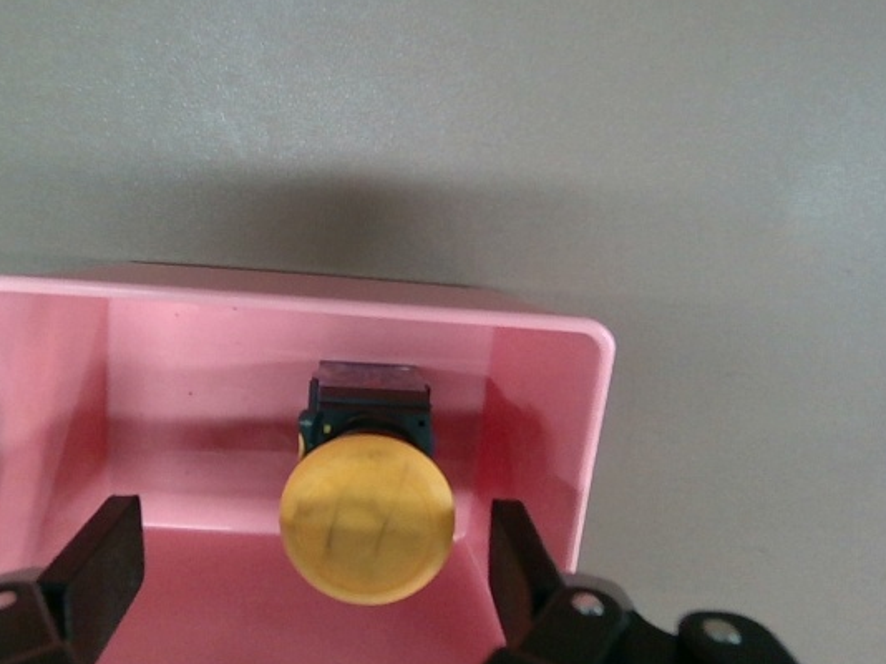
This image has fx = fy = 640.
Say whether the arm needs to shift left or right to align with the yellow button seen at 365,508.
right

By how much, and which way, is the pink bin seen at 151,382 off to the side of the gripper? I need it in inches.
left: 2.3 in

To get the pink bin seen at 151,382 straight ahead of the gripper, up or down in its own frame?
up

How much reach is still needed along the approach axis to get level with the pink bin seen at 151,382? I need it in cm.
about 5.2 cm

